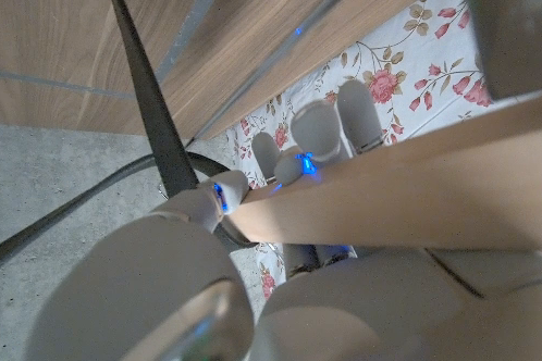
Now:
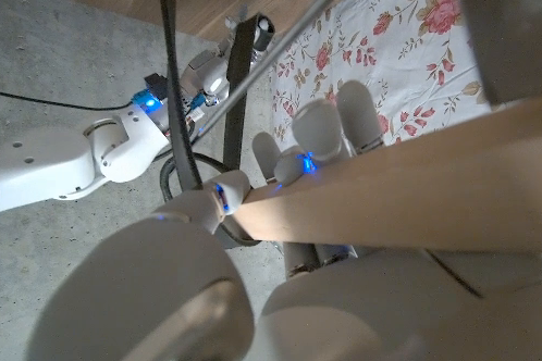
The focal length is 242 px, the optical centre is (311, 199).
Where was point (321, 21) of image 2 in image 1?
[274, 105]
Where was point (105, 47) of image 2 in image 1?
[51, 163]
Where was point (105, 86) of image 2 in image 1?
[50, 203]
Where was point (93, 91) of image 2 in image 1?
[34, 211]
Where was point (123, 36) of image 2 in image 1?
[73, 149]
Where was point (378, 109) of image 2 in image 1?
hidden
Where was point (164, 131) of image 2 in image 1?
hidden
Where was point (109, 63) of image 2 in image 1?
[56, 179]
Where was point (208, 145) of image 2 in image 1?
hidden
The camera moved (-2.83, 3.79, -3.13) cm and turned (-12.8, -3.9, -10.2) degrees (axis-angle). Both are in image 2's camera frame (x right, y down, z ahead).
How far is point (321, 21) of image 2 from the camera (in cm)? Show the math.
Match in image 1: (274, 105)
Lens distortion: small, but non-square pixels can throw off triangulation
Estimated depth ≈ 63.0 cm
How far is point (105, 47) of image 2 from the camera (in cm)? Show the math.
Match in image 1: (51, 163)
Lens distortion: small, but non-square pixels can throw off triangulation
Estimated depth ≈ 59.1 cm
